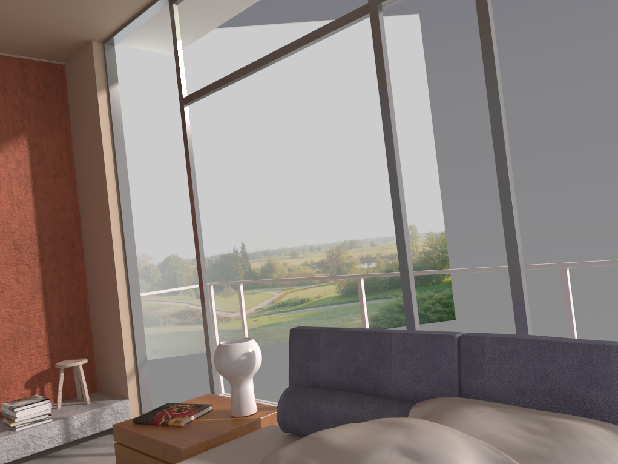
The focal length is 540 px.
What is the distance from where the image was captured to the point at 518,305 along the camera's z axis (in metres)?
2.11

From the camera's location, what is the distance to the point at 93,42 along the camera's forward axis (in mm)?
4327

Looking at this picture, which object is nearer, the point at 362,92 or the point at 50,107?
the point at 50,107

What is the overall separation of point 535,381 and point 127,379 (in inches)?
136

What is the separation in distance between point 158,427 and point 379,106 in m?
20.7

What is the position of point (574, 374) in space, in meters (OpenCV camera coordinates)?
(0.76, 0.40, 1.53)

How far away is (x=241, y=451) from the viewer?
6.66ft

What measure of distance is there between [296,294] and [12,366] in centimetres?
1726

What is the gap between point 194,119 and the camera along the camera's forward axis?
834 inches

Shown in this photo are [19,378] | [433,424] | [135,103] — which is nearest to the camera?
[433,424]

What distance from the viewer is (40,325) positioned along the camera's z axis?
4.38 m

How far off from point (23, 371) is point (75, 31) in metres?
2.69

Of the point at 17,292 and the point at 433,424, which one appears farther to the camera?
the point at 17,292

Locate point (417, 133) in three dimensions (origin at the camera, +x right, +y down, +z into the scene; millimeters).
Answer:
(4469, -4035, 22020)

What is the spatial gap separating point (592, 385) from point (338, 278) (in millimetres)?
2345

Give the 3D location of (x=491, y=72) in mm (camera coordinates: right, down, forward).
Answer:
(727, -634, 2134)

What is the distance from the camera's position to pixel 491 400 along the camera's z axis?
5.56 feet

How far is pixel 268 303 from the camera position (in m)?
21.2

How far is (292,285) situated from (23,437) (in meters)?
17.7

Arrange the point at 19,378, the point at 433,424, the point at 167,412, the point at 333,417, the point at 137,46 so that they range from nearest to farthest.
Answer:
the point at 433,424 < the point at 333,417 < the point at 167,412 < the point at 19,378 < the point at 137,46

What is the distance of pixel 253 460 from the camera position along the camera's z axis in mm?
1928

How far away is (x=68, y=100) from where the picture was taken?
4720 millimetres

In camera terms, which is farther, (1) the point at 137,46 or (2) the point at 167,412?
(1) the point at 137,46
